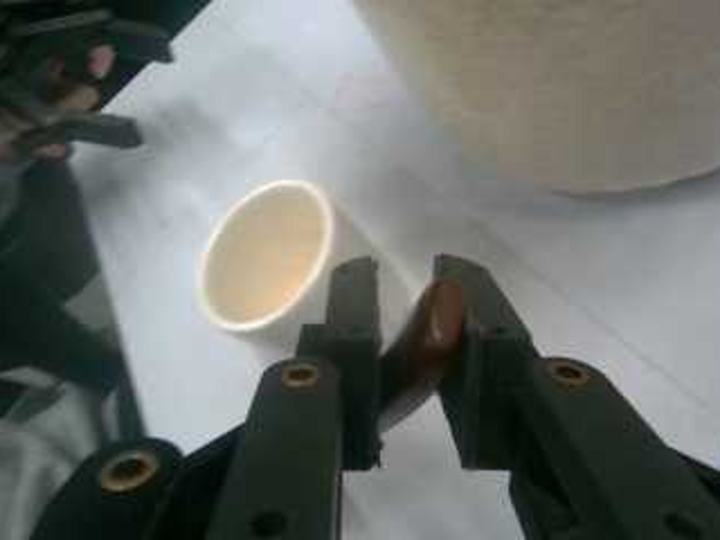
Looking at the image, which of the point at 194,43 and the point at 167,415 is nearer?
the point at 167,415

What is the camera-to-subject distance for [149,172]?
0.393 meters

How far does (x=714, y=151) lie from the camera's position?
150 millimetres

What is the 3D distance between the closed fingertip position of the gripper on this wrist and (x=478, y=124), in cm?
8.2

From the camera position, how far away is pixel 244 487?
0.051 metres

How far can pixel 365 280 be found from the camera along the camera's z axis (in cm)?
10.1

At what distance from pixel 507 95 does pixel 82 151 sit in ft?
1.503

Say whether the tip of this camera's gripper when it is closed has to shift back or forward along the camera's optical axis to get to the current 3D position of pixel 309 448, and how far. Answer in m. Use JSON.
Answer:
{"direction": "back", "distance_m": 0.056}

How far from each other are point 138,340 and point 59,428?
0.148 metres

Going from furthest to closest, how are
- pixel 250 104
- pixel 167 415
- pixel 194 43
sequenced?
pixel 194 43, pixel 250 104, pixel 167 415

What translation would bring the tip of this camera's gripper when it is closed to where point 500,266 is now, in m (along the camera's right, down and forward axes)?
(0.050, -0.008, 0.093)

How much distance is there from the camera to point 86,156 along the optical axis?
463mm

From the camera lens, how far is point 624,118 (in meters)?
0.137

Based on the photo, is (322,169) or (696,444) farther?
(322,169)

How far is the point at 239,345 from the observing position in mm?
263

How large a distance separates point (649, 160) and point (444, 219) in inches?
3.70

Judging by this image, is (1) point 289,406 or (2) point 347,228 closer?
(1) point 289,406

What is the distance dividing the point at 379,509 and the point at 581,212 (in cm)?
14.2

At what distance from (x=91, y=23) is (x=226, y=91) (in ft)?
0.336

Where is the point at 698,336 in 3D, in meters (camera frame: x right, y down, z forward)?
(0.111, 0.022, 0.160)

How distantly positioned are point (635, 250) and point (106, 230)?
14.41 inches

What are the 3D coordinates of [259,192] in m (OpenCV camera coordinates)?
(-0.040, -0.031, 0.196)

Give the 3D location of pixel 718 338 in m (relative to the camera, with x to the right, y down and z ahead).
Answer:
(0.116, 0.022, 0.157)

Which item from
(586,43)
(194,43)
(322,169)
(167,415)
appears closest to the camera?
(586,43)

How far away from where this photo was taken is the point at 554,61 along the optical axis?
0.125 metres

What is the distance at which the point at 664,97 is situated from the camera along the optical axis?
0.129 meters

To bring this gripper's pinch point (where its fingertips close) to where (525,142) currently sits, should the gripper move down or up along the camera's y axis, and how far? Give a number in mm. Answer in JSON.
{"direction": "up", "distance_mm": 48}
